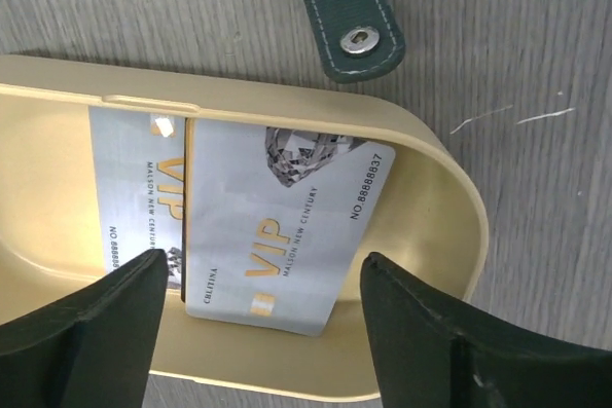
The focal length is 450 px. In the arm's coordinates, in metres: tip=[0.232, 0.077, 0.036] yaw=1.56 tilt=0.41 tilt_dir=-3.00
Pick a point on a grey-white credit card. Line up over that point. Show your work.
Grey-white credit card: pixel (285, 185)
Going straight down, the gripper lands at: (263, 239)
Gap right in the image ≈ 0.008 m
Gap up in the image ≈ 0.022 m
Image right, in the arm's axes = (cos(yaw), sin(yaw)) = (cos(1.56), sin(1.56)) = (0.011, 1.000)
Image up, in the arm's axes = (-sin(yaw), cos(yaw)) = (-1.000, 0.011)
Move = gap right · image right + gap up · image up = 0.008 · (0.011, 1.000) + 0.022 · (-1.000, 0.011) = (-0.022, 0.008) m
Goal = tip + move = (0.232, 0.077) + (-0.022, 0.008) = (0.210, 0.085) m
Distance to move = √((-0.022)² + 0.008²) = 0.023 m
Lined up already (within 0.02 m)? 0.023 ≥ 0.02, so no
